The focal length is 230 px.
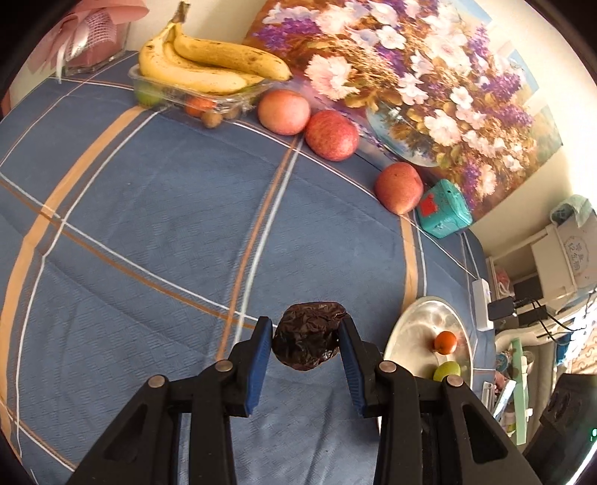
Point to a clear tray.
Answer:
(194,97)

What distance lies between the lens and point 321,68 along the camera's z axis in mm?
250

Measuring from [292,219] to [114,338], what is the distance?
8.05 inches

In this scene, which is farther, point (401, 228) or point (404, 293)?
point (401, 228)

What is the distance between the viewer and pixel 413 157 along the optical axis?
1.127 ft

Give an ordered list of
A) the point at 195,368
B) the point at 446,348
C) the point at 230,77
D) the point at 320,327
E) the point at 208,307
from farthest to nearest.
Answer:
the point at 446,348, the point at 230,77, the point at 208,307, the point at 195,368, the point at 320,327

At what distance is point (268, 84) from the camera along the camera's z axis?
23.8 cm

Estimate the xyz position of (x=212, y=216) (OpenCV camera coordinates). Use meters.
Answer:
(-0.084, -0.043, 0.201)

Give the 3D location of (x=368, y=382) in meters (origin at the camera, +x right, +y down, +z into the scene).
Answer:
(0.024, 0.043, 0.071)

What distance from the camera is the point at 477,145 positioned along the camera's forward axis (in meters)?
0.286

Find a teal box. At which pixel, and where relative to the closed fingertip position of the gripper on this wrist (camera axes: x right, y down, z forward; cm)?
(442, 209), offset (23.9, -12.4, 19.9)

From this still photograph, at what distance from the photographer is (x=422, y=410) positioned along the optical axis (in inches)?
2.46

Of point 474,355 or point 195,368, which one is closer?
point 195,368

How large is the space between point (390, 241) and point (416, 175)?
11.6cm

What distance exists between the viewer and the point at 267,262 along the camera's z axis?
0.212 m

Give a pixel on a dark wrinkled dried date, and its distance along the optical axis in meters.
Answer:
(307, 336), 0.108 meters

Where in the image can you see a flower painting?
(410, 75)

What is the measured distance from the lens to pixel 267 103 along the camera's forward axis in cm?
24.8

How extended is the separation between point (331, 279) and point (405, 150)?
0.915 feet

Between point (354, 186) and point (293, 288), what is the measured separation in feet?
0.617

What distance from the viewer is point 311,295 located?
22.0 centimetres
